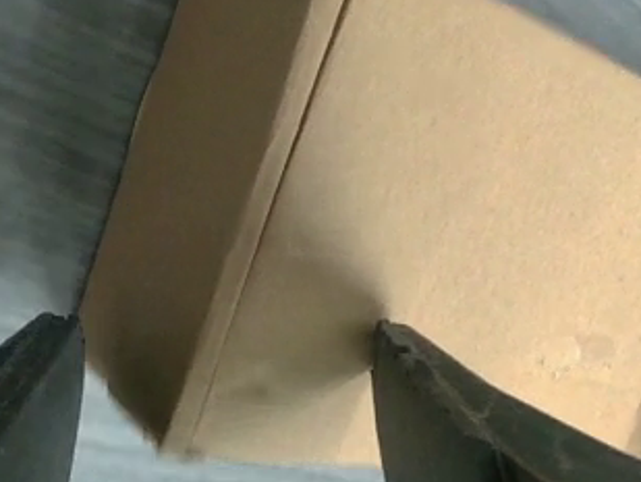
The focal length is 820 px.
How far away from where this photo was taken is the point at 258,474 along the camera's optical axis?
21.7cm

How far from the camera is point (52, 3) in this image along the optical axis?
0.15 metres

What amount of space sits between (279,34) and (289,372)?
5.7 centimetres

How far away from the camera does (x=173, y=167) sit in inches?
5.87

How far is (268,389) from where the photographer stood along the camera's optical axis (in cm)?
14.0

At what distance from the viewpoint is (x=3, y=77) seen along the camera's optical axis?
14.8cm

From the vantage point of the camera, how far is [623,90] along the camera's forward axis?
0.17m

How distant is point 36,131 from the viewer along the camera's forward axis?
15.5 cm

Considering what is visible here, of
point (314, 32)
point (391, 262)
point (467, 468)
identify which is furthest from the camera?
point (391, 262)

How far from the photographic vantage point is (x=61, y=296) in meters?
0.17

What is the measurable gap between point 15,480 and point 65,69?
0.08m

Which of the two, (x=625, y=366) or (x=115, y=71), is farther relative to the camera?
(x=625, y=366)

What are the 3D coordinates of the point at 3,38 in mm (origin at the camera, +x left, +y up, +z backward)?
(59, 38, -146)

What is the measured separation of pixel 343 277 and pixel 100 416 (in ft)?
0.25

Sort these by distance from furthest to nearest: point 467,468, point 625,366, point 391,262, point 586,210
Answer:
1. point 625,366
2. point 586,210
3. point 391,262
4. point 467,468

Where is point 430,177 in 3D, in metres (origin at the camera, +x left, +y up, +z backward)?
(-0.019, 0.011, -0.146)

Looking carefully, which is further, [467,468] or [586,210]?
[586,210]

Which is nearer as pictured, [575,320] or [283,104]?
[283,104]

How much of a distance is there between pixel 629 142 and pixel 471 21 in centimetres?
5.4

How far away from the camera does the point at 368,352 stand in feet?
0.50

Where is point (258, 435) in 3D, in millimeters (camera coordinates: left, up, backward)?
(11, -34, -142)

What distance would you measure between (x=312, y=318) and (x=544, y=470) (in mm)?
66

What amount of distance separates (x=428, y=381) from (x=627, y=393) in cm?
11.2
